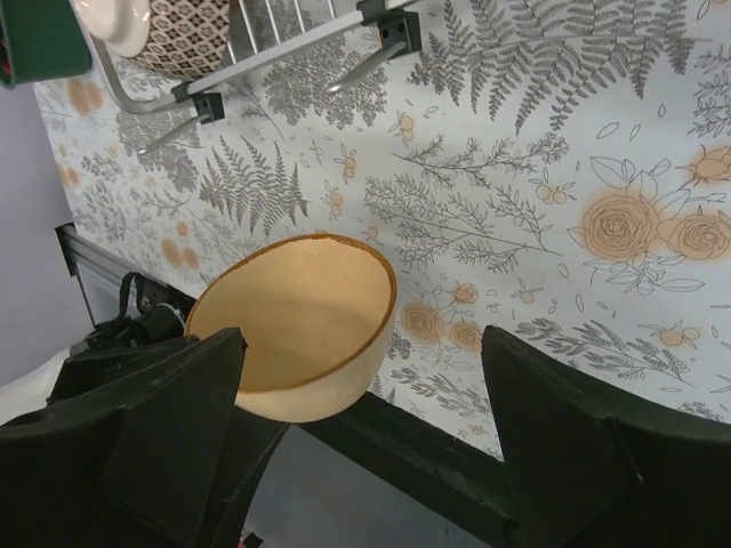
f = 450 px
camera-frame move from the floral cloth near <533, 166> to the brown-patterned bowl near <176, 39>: 9.1 inches to the left, 3.6 inches up and 0.7 inches forward
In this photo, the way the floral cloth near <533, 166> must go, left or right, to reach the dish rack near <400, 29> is left.
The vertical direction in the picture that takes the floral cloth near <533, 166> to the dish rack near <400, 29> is up.
